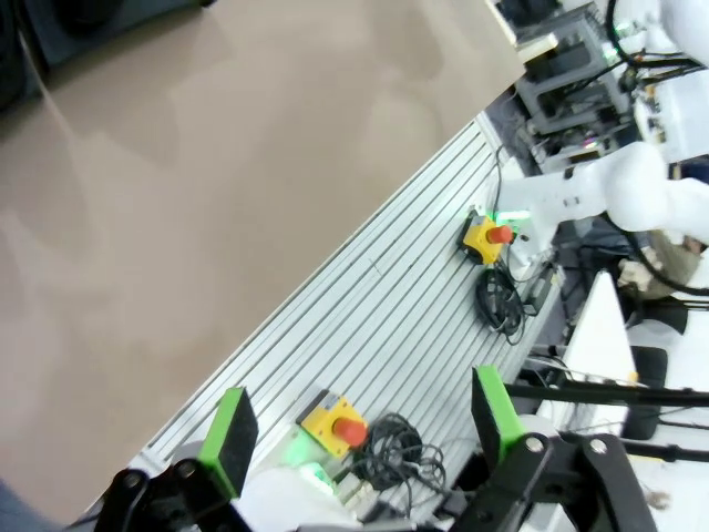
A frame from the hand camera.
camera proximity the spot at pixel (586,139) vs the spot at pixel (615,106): spot at pixel (615,106)
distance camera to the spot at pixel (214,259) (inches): 16
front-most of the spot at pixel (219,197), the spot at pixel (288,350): spot at pixel (219,197)
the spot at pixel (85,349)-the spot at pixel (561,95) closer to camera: spot at pixel (85,349)
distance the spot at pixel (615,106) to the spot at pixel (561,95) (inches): 16
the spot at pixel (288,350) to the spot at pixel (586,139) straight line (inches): 104
